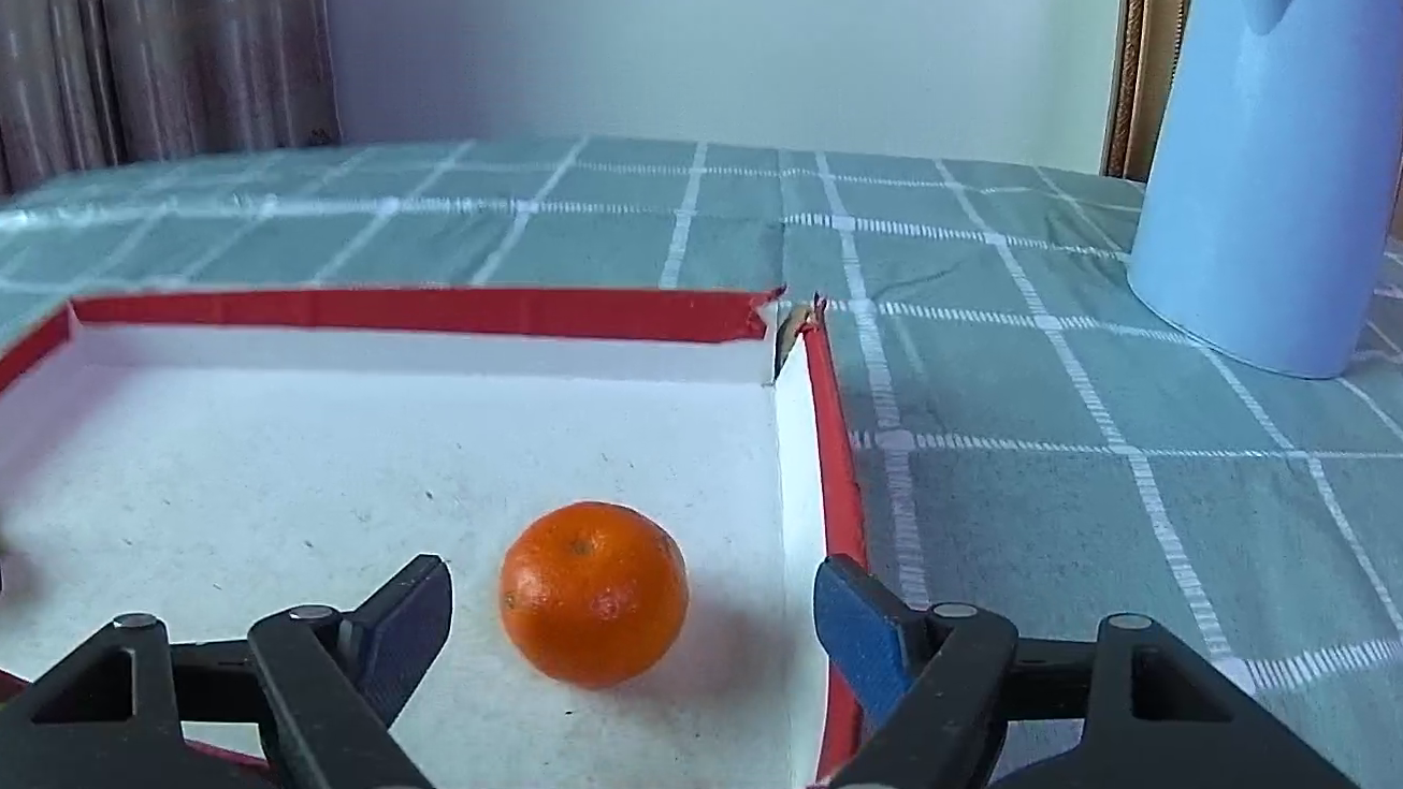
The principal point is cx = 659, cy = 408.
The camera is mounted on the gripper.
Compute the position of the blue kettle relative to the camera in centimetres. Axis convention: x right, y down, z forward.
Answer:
(29.8, -9.0, 28.0)
